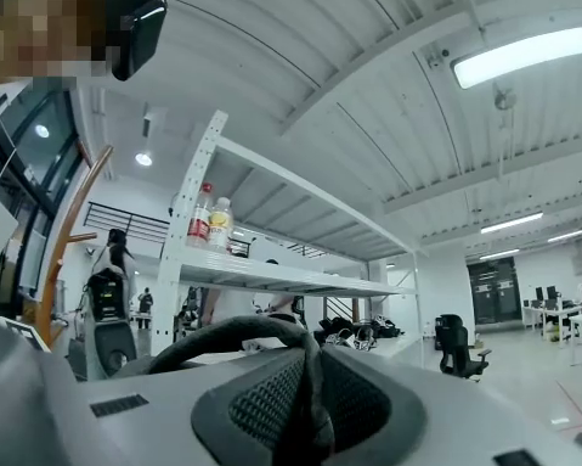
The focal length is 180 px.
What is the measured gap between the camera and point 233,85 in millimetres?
1313

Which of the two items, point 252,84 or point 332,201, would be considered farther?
point 252,84

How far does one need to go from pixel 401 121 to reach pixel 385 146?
0.35m

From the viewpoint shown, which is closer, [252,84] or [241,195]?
[241,195]

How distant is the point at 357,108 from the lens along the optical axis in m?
1.44

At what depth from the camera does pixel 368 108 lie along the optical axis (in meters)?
1.42

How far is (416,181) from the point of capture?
2213 millimetres

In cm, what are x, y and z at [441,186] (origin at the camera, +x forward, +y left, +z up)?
(205.6, -208.9, 70.2)

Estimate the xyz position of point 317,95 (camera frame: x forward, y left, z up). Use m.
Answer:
(1.283, -0.183, 1.099)

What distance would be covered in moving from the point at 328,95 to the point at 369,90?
41.5 centimetres

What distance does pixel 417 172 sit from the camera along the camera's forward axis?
6.687ft

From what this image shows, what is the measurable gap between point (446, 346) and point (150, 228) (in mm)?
7626

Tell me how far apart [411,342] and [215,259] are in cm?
147.0

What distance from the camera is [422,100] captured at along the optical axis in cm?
121.2

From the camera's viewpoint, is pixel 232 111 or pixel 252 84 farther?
pixel 232 111

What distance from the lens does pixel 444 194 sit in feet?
6.64

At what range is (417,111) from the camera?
4.348 ft
